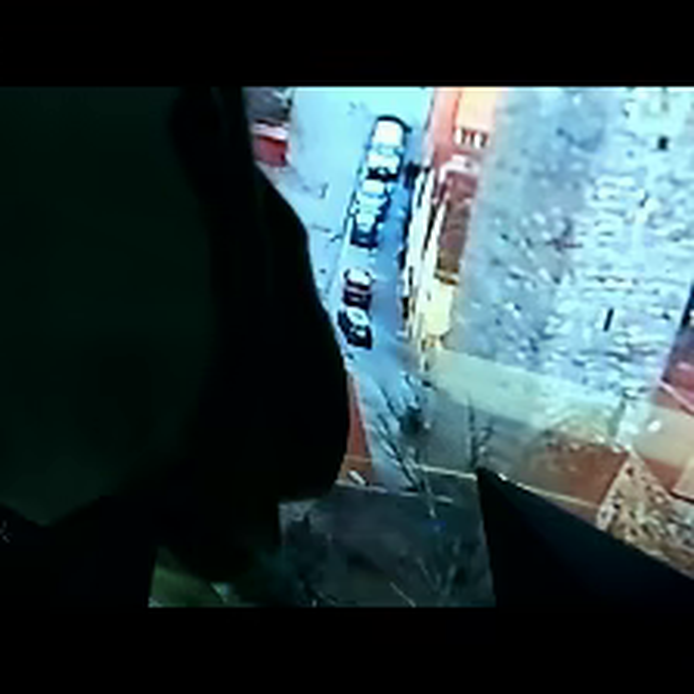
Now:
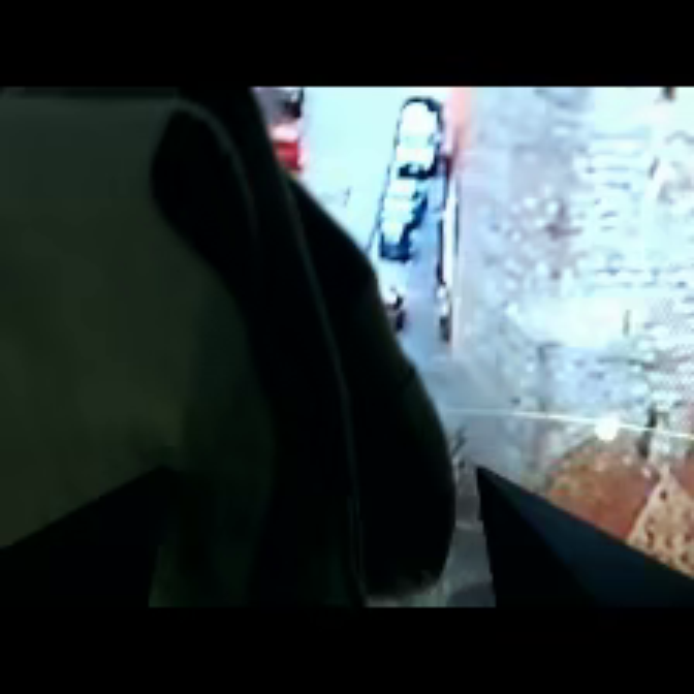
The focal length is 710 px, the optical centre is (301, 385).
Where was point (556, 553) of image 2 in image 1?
on the gripper
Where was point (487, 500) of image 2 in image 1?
on the gripper
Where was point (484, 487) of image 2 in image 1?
on the gripper
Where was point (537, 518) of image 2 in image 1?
on the gripper
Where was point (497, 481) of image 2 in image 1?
on the gripper
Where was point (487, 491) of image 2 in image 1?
on the gripper
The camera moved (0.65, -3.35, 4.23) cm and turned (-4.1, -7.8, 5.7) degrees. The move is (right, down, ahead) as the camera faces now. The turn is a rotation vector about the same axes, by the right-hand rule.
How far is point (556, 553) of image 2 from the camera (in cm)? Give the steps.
Match in image 1: it moves with the camera, so can't triangulate
Depth ~ 12.3 cm
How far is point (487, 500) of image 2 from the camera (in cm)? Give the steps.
Match in image 1: it moves with the camera, so can't triangulate
Depth ~ 15.3 cm
